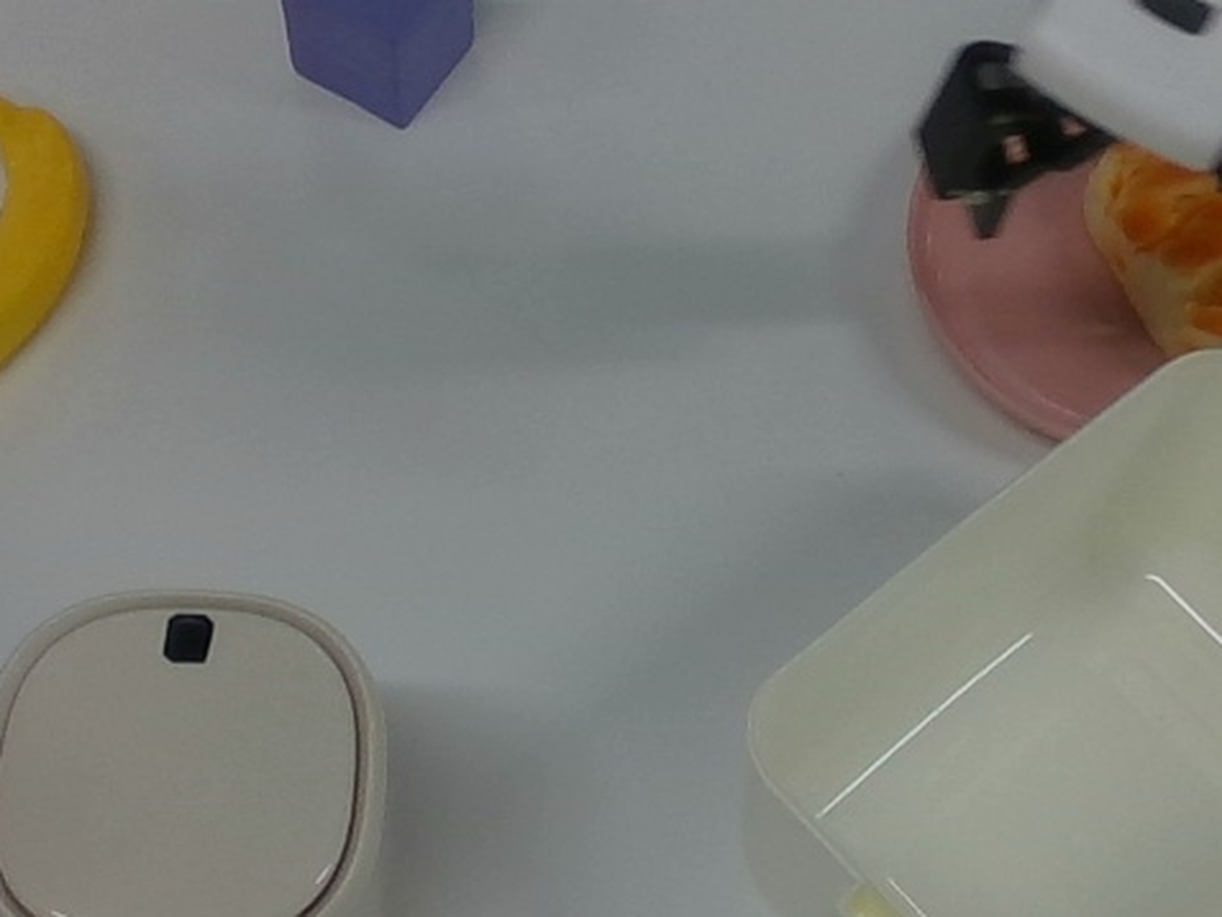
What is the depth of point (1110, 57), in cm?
63.5
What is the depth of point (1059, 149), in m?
0.769
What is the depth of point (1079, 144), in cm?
76.2
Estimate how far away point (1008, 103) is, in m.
0.735
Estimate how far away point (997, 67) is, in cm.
73.9
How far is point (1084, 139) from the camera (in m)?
0.761
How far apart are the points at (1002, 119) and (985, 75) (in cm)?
1.6
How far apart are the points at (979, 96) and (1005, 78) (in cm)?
1.0
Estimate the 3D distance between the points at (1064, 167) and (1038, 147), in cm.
1.1
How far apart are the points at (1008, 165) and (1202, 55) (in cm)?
15.4
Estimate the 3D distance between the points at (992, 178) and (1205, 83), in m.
0.160
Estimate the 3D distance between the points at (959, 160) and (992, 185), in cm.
2.9
